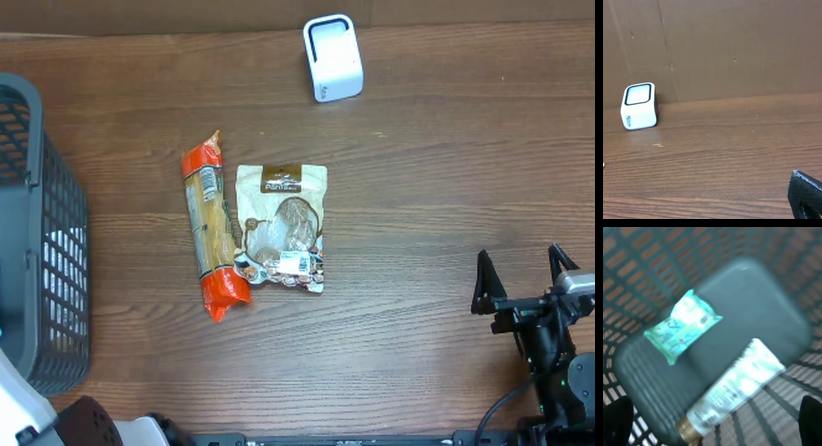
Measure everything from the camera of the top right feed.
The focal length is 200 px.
Edge to edge, the scanner at column 639, row 105 spans 9.3 centimetres.
The distance between the lens and the scanner at column 639, row 105 is 51.6 centimetres.
